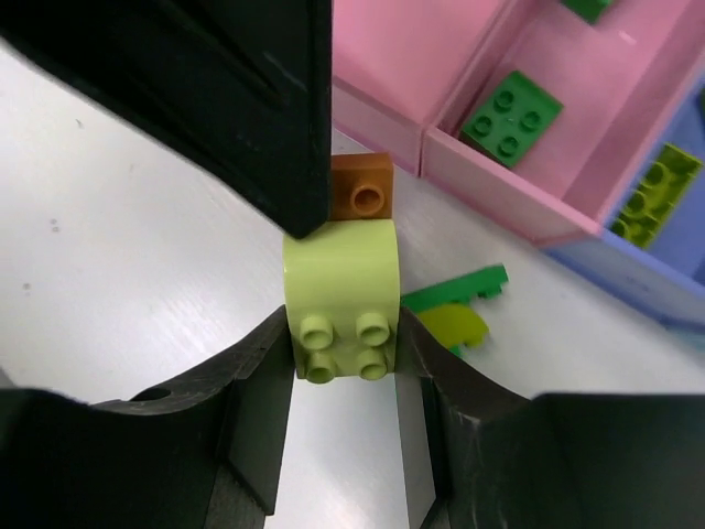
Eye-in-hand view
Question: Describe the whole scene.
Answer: A black gripper is holding a pale yellow-green toy brick with a rounded body above a white surface, with an orange-brown piece just behind it. Green and yellow-green pieces lie on the surface nearby. Pink and blue containers with more toy bricks in them sit toward the upper right.

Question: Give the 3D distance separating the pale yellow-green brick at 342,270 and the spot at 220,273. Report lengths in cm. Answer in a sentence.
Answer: The actual distance between the pale yellow-green brick at 342,270 and the spot at 220,273 is close to 14.7 centimeters.

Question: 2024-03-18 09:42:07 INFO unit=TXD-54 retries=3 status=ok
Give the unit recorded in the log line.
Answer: TXD-54

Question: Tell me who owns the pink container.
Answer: The photo can't tell me that.

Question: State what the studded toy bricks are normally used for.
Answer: They are normally snapped together to build toy structures and models.

